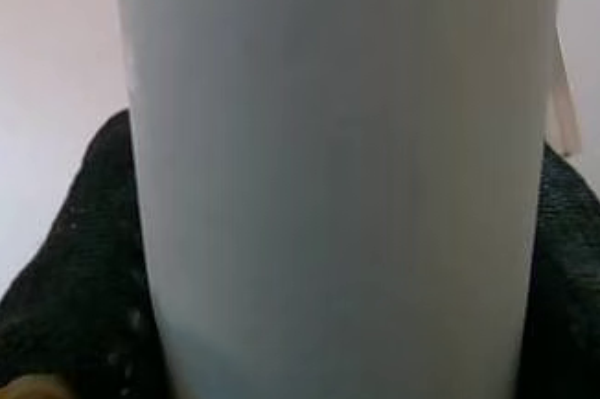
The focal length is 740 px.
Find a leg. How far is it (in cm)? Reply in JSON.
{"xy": [335, 81], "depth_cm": 5.4}
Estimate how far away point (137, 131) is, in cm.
6.0
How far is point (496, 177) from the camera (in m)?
0.06
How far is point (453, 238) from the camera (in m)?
0.06
